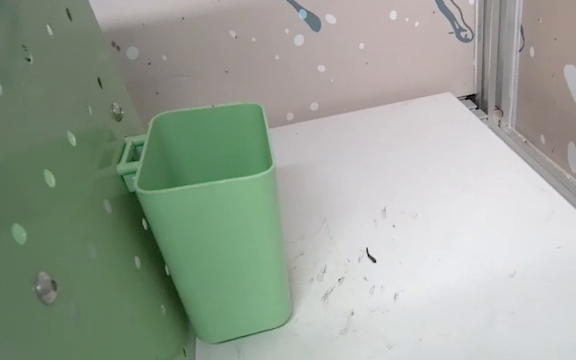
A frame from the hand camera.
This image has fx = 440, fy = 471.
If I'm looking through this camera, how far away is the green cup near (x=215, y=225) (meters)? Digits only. 0.224
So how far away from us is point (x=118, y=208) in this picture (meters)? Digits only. 0.221
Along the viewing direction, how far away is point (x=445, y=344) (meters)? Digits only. 0.231
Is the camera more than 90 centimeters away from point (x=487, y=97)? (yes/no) No
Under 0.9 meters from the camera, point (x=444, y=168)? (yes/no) Yes
